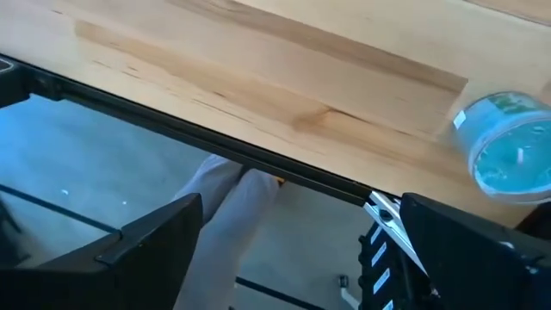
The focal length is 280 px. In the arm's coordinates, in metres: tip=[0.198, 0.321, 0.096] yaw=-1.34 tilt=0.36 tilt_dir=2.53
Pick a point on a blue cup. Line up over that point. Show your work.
Blue cup: pixel (508, 155)
Going straight down, the gripper lands at: (337, 102)
Gap right in the picture ≈ 0.093 m
Gap up in the picture ≈ -0.004 m
Picture right, in the arm's axes = (cos(yaw), sin(yaw)) = (cos(-1.34), sin(-1.34)) = (0.229, -0.973)
Picture up, in the arm's axes = (-sin(yaw), cos(yaw)) = (0.973, 0.229)
Move = gap right × picture right + gap up × picture up = 0.093 × (0.229, -0.973) + (-0.004) × (0.973, 0.229) = (0.017, -0.091) m
Goal = tip + move = (0.198, 0.321) + (0.017, -0.091) = (0.215, 0.230) m
Distance to move = √(0.017² + (-0.091)²) = 0.093 m
Lined up to begin with (within 0.02 m)? 0.093 ≥ 0.02, so no
